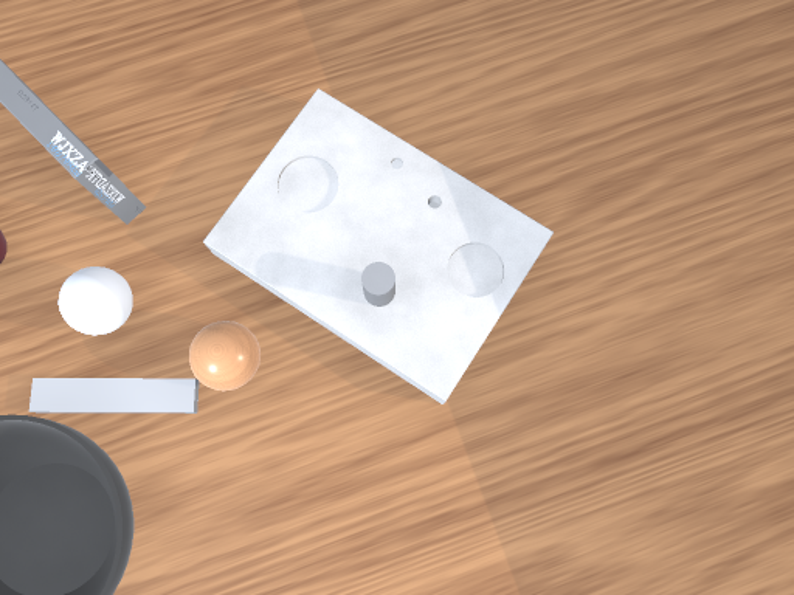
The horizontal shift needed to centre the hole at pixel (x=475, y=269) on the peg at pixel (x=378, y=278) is 0.061 metres.
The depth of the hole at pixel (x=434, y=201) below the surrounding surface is 0.012 metres.
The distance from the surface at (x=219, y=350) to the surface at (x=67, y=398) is 0.109 metres.
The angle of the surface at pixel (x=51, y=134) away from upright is 90 degrees.
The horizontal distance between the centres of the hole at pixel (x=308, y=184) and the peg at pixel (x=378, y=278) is 0.084 metres.
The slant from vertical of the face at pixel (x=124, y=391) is 90 degrees.
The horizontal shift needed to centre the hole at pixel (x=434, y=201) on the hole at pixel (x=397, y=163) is 0.036 metres.
